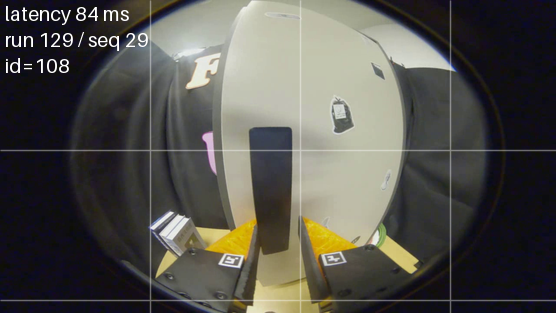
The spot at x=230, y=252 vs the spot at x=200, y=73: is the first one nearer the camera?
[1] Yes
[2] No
[1] Yes
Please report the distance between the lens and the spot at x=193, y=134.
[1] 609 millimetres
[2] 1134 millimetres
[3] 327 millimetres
[1] 609 millimetres
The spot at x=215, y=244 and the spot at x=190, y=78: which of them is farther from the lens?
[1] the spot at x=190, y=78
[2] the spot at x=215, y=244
[1] the spot at x=190, y=78
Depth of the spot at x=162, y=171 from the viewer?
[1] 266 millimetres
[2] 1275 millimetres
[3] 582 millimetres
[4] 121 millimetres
[3] 582 millimetres
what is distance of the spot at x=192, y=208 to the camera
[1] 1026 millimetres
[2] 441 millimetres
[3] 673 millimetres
[3] 673 millimetres
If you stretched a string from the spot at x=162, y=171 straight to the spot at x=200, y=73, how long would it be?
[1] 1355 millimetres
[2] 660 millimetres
[2] 660 millimetres
